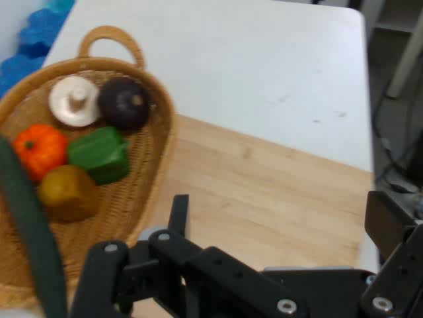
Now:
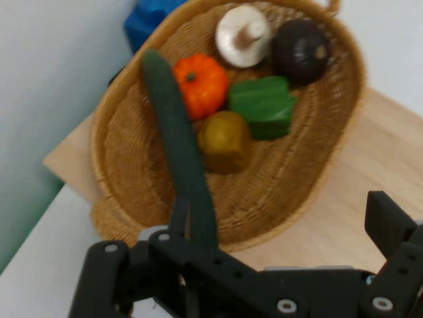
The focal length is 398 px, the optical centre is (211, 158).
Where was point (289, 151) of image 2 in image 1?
[133, 186]
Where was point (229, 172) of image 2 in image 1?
[83, 217]
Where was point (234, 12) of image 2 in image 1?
[61, 83]
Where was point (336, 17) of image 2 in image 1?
[143, 70]
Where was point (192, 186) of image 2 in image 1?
[35, 235]
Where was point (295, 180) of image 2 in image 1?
[141, 208]
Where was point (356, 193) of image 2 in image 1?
[196, 205]
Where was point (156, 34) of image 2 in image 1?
out of view
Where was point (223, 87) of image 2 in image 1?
[62, 146]
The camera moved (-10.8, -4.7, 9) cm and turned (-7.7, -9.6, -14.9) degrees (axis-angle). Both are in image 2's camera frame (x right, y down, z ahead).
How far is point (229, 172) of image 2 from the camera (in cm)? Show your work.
Match in image 1: (83, 217)
Lens distortion: small
Without the rotation = (83, 217) rotated by (7.7, 9.6, 14.9) degrees = (150, 137)
Disparity in x = 150 - 229 = -79 px
Pixels from centre = 150 - 211 = -61 px
Depth = (focal length · move right - pixels from centre · move ahead) / disparity = (398 · (-10.8) - (-61) · 9) / (-79) = (-4298.4 - (-549)) / (-79) = -3749.4 / (-79) = 47.5 cm
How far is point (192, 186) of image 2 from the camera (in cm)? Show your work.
Match in image 1: (35, 235)
Lens distortion: small
Without the rotation = (35, 235) rotated by (7.7, 9.6, 14.9) degrees = (105, 142)
Disparity in x = 105 - 192 = -87 px
Pixels from centre = 105 - 211 = -106 px
Depth = (focal length · move right - pixels from centre · move ahead) / disparity = (398 · (-10.8) - (-106) · 9) / (-87) = (-4298.4 - (-954)) / (-87) = -3344.4 / (-87) = 38.4 cm
